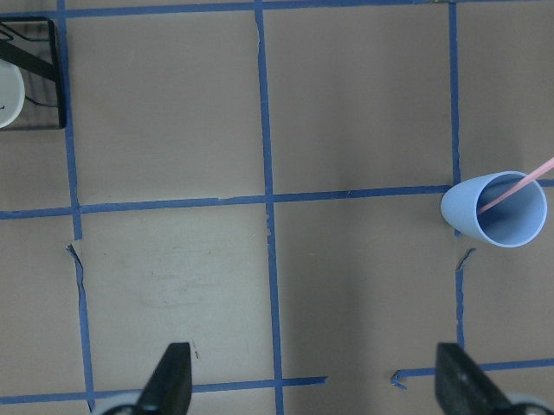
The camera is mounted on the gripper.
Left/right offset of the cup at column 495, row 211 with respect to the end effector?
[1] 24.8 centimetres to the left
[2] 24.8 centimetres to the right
2
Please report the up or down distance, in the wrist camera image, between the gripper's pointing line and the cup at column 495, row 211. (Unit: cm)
1.7 centimetres up
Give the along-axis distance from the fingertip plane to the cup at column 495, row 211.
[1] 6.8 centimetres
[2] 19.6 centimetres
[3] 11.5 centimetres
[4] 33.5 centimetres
4
